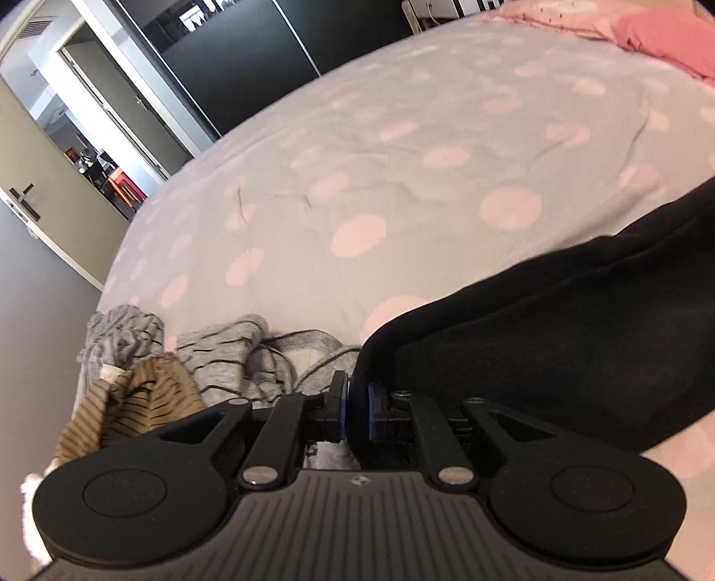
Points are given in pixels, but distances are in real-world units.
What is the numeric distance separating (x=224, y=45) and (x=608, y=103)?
202.1cm

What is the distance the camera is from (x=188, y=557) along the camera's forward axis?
0.115 feet

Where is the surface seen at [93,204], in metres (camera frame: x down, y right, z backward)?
(-0.604, -1.695, -1.571)

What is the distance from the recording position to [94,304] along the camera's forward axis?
1408 millimetres

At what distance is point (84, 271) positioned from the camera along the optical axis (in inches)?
51.03

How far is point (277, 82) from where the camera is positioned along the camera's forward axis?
170.2 centimetres

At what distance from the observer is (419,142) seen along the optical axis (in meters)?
0.412

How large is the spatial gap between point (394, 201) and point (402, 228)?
0.050m

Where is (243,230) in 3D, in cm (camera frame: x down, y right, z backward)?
(-10.1, -16.8, -46.1)

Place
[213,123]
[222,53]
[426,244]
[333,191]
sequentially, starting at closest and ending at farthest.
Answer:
[426,244]
[333,191]
[222,53]
[213,123]

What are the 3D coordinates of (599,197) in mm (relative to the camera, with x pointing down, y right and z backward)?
(-95, 224, -241)

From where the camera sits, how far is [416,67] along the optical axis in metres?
0.645

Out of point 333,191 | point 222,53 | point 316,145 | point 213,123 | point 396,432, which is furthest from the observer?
point 213,123

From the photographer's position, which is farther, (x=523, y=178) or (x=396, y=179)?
(x=396, y=179)

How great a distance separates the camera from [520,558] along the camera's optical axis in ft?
0.118

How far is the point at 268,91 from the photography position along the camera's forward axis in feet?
5.683

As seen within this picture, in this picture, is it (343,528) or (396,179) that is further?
(396,179)

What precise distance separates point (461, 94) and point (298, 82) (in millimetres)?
1710

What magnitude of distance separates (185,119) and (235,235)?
1.757 metres

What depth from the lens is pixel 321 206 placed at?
406 mm

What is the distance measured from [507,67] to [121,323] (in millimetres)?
806

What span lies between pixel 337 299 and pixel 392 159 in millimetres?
224

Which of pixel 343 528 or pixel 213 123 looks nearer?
pixel 343 528
